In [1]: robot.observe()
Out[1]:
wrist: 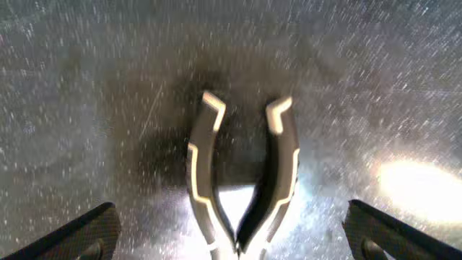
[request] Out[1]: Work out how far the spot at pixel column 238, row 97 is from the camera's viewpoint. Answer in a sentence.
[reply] The camera is 12.6 cm from the spot at pixel column 238, row 97.
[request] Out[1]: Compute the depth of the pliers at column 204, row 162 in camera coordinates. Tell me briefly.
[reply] 11.1 cm or so.
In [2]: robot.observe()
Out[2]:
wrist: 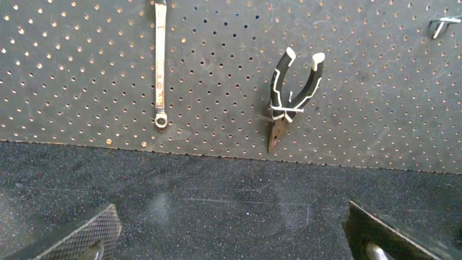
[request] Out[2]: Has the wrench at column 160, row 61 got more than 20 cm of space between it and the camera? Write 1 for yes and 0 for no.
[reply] 1
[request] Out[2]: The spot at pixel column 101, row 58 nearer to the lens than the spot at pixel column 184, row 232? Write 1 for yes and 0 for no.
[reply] 0
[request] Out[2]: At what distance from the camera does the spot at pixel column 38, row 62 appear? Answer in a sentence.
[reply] The depth is 29.9 cm.
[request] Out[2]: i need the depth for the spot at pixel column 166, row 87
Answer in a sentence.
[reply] It's about 32.3 cm away.
